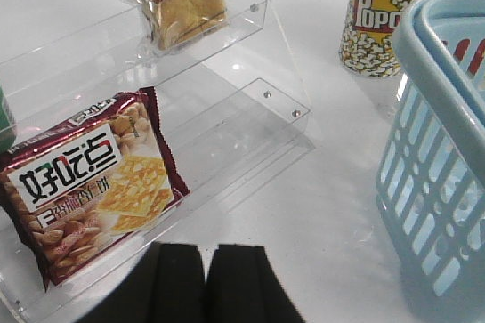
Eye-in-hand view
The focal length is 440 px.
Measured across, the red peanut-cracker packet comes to 5.3 in.
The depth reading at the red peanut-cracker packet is 13.3 in.
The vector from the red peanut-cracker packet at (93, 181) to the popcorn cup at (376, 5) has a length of 14.6 in.
